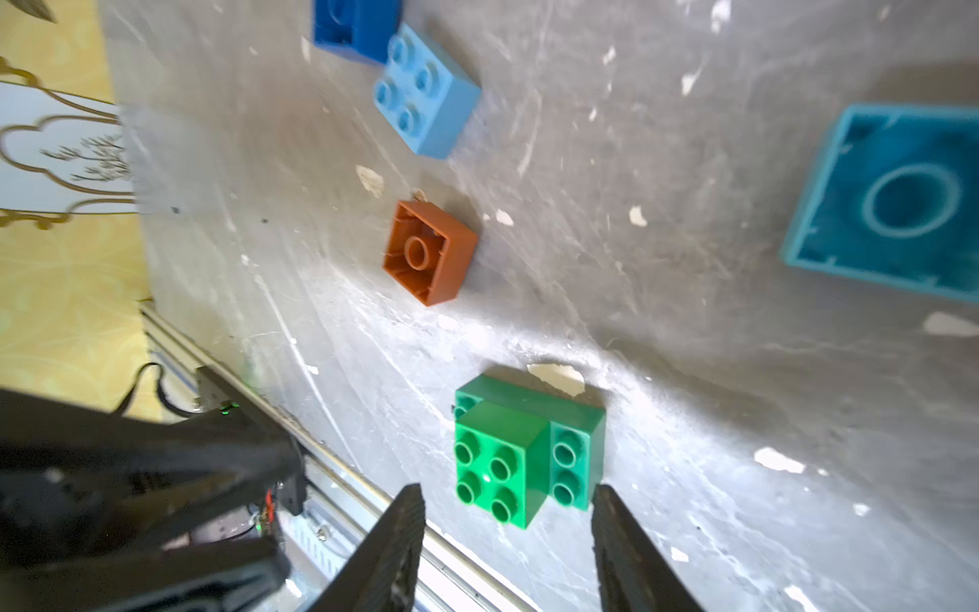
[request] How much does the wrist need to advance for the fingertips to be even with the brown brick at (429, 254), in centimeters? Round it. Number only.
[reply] 8
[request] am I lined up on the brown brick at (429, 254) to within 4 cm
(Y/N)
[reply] N.
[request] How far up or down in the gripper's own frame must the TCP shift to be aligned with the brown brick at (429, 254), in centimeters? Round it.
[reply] up: 4
